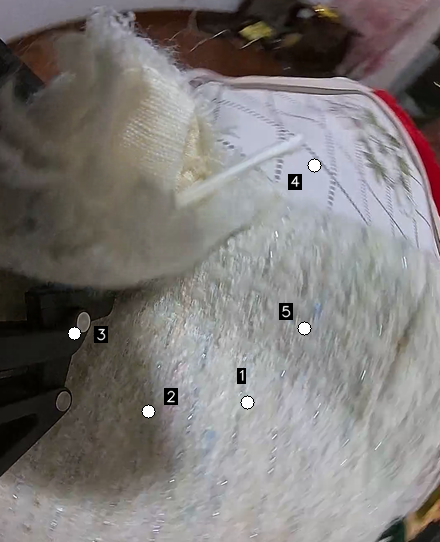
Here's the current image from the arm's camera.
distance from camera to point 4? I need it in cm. 17.3cm
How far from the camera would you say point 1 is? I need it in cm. 11.4cm
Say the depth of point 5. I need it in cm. 13.2cm
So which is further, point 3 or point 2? point 2
